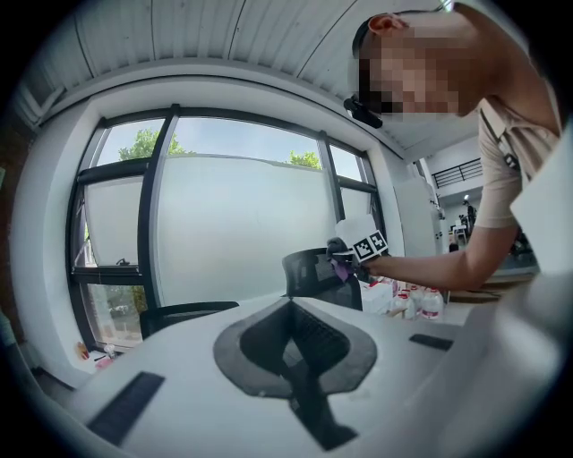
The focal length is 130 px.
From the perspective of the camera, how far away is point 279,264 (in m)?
1.166

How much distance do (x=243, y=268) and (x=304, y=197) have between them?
90.9 centimetres

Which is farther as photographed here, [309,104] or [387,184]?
[387,184]

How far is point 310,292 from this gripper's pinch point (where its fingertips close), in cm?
39.4

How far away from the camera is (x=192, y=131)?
994mm

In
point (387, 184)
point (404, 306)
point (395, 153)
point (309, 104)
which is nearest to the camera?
point (404, 306)

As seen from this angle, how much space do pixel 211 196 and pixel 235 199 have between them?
0.632 ft

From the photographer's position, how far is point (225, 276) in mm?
968

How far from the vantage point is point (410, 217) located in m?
1.463

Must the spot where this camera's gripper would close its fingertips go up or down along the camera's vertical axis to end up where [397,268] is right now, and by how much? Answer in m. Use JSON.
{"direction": "down", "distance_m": 0.065}

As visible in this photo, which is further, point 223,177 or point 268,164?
point 268,164

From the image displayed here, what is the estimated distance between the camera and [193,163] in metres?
0.955

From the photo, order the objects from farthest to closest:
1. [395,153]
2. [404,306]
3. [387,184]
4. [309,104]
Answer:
1. [395,153]
2. [387,184]
3. [309,104]
4. [404,306]

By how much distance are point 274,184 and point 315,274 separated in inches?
38.89

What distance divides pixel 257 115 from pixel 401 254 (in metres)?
2.577

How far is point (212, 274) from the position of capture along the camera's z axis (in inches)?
36.67

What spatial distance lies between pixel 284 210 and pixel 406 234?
1.727m

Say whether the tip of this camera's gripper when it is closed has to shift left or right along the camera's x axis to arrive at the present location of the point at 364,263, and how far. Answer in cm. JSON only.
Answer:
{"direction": "right", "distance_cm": 23.3}

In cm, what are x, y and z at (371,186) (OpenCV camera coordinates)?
(126.9, -63.0, 182.6)

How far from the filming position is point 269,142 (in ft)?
4.340

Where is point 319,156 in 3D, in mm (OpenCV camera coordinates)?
(403, -927, 1602)

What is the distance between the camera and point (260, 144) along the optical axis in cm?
127.8

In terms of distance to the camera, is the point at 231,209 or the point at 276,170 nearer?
the point at 231,209

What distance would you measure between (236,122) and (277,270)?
1585 mm

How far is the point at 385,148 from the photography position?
1822mm

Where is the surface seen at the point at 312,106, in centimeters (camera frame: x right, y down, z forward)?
(26.3, -132.7, 117.4)

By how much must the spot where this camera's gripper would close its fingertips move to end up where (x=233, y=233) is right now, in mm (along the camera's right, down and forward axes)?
(-447, -10, 929)
